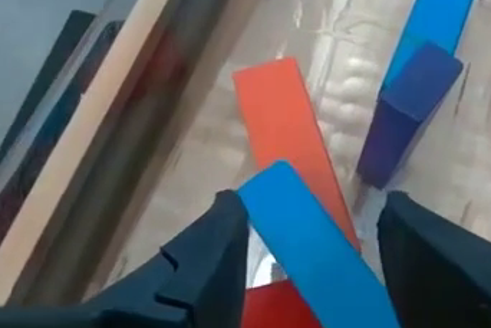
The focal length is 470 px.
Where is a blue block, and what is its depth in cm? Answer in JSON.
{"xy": [332, 276], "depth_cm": 16.1}
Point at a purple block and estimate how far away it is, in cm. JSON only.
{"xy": [412, 95], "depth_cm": 13.6}
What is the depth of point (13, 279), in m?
0.178
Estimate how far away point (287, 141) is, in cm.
19.8
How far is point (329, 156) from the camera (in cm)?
21.0
